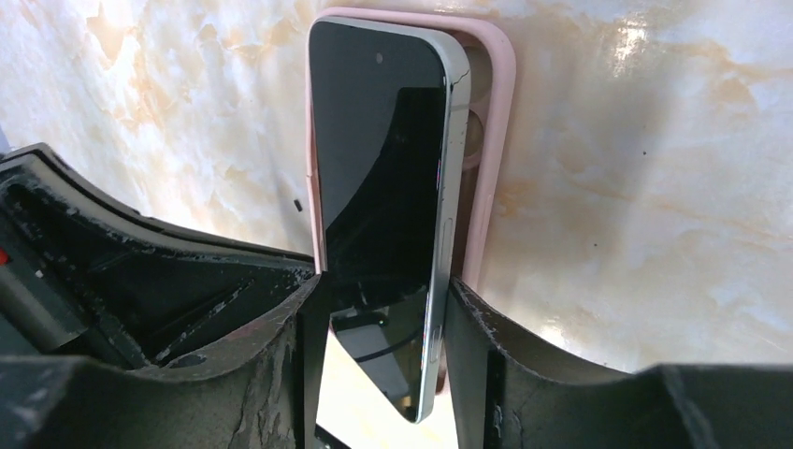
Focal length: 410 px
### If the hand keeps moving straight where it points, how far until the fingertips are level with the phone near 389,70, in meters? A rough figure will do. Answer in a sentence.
Only counting the approach direction, the phone near 389,70 is forward of the fingertip plane by 0.03 meters.

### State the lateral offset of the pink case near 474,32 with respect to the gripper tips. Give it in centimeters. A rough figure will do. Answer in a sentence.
Measured left/right from the fingertips, the pink case near 474,32 sits 3 centimeters right.

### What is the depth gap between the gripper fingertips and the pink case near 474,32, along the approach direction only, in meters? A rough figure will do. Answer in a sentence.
Measured along the approach axis, the fingertips are short of the pink case near 474,32 by 0.04 meters.

